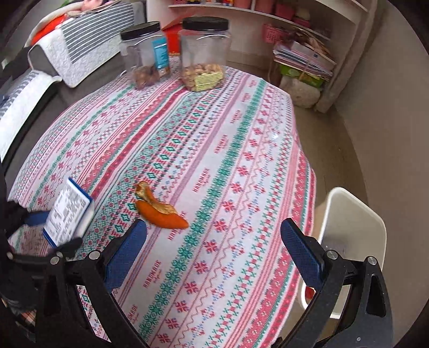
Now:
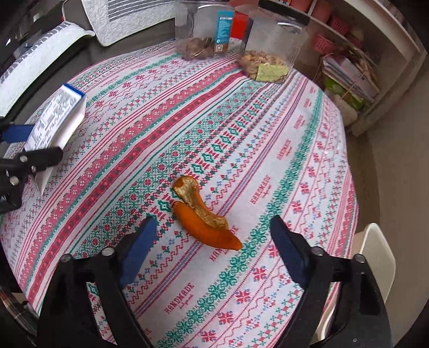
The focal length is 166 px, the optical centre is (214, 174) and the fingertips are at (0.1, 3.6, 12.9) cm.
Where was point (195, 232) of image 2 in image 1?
[154, 220]
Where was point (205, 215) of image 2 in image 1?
[160, 207]
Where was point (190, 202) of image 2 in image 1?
[148, 200]
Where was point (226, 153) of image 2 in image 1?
[171, 159]
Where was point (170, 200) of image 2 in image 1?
[135, 201]
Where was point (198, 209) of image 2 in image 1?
[154, 203]
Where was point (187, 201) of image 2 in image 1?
[146, 199]
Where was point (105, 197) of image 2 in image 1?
[93, 210]
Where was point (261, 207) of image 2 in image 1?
[202, 193]
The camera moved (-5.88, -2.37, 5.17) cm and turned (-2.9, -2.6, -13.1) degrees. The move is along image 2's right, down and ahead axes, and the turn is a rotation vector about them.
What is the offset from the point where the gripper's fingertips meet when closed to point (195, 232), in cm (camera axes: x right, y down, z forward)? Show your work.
Same point in image 1: (154, 220)
Lens distortion: too large to triangulate
Depth by eye ≈ 13.8 cm
Right of the camera ≈ -1.7 cm
Down from the camera ≈ 5.1 cm
From the fingertips = (right, down, depth) - fingertips = (-1.7, 5.1, 13.8) - (0.1, 3.6, 12.9) = (-1.8, 1.5, 0.9) cm
Between the fingers? maybe
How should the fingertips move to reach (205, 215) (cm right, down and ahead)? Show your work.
Same point in image 1: (160, 207)
Lens distortion: too large to triangulate
Depth by eye ≈ 14.1 cm
Right of the camera = (x - centre x) * depth / focal length = (205 - 214) * 14.1 / 166 = -0.8 cm
Down from the camera = (y - centre y) * depth / focal length = (215 - 174) * 14.1 / 166 = 3.5 cm
From the fingertips = (right, down, depth) - fingertips = (-0.8, 3.5, 14.1) - (0.1, 3.6, 12.9) = (-0.9, -0.1, 1.2) cm
Between the fingers? maybe
